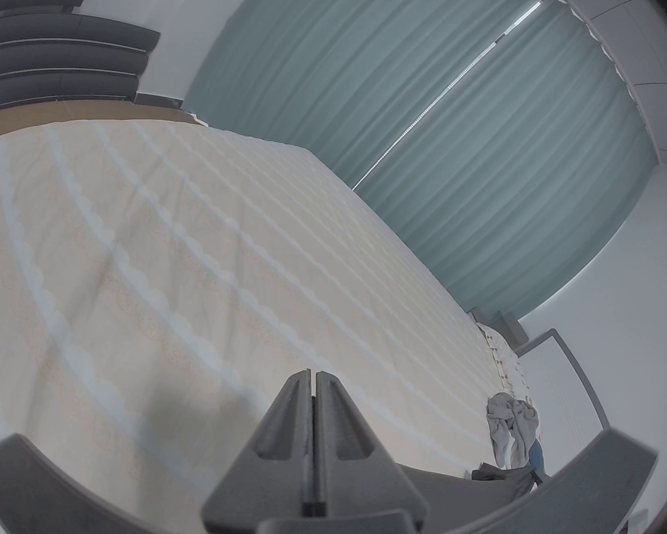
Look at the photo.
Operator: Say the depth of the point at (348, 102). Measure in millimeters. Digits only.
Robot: 1145
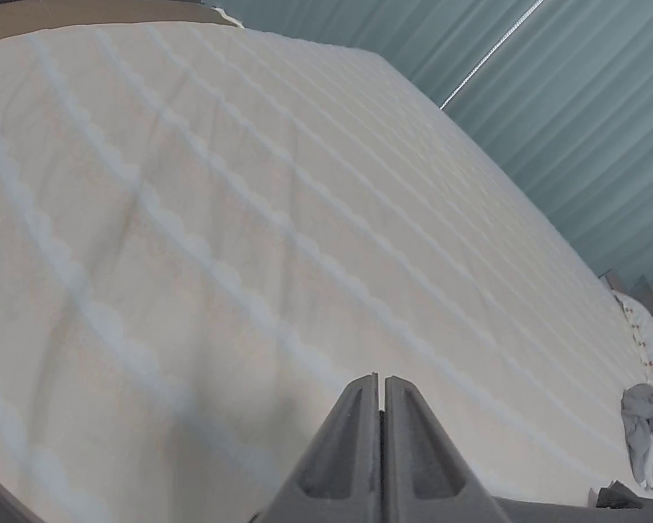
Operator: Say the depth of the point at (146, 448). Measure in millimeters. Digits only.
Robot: 131
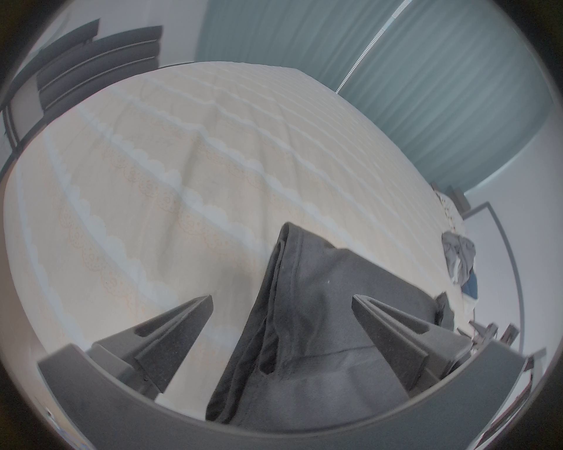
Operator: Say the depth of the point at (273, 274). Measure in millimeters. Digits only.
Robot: 128
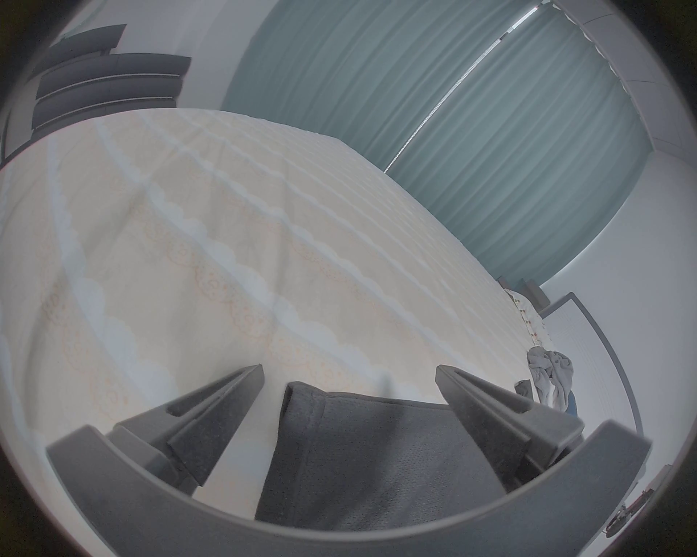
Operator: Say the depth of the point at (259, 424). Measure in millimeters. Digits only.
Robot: 69
